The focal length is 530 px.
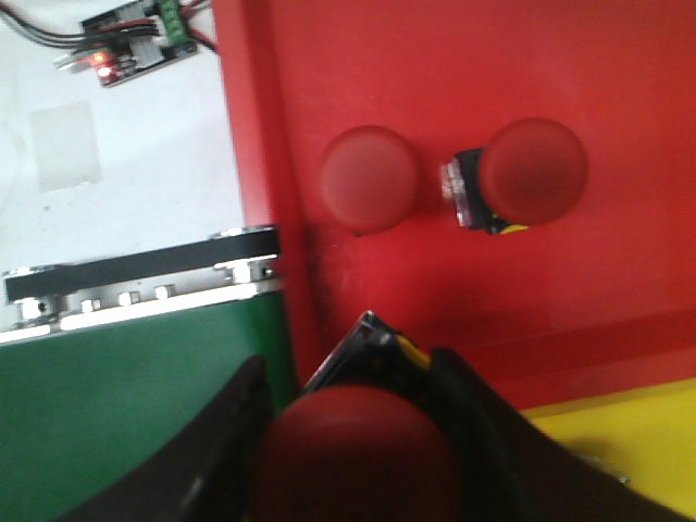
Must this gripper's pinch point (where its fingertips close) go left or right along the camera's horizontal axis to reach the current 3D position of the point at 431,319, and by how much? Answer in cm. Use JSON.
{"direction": "right", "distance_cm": 3.9}

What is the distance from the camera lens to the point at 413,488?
0.09 metres

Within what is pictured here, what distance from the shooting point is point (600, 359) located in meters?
0.24

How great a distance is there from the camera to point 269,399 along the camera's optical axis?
0.10 m

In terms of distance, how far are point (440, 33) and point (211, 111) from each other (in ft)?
0.39

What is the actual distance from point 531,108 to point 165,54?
18.1 centimetres

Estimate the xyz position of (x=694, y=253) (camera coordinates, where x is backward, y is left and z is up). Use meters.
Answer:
(-0.261, -0.169, -0.003)

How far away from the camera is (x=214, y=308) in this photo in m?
0.20

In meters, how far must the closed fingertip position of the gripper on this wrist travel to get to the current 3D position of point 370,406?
0.02

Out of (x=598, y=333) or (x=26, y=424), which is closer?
(x=26, y=424)

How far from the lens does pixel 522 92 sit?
26.2 cm

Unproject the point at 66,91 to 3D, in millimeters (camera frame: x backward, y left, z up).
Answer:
(-268, 138, 78)

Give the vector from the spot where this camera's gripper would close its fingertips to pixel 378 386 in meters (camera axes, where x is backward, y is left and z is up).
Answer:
(-0.018, -0.006, -0.003)

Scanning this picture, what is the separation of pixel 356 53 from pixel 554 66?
0.10 meters

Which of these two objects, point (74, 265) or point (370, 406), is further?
point (74, 265)

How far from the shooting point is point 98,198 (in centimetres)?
26.6

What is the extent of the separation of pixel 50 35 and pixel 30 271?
4.98 inches

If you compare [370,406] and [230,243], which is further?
[230,243]

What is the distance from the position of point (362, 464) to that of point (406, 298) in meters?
0.17

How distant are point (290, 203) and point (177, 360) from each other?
9.0 cm

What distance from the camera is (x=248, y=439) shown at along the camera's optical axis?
0.289 feet

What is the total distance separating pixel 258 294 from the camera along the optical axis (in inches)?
7.74

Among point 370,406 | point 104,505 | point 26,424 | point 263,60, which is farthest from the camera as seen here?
point 263,60

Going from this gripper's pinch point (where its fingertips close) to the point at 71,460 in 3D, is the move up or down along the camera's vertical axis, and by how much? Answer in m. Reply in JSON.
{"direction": "down", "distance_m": 0.044}

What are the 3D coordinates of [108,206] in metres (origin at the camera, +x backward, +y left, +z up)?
(-0.265, 0.116, 0.021)

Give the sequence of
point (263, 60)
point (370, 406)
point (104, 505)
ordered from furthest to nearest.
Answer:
point (263, 60) > point (370, 406) > point (104, 505)

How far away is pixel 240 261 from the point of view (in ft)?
0.64
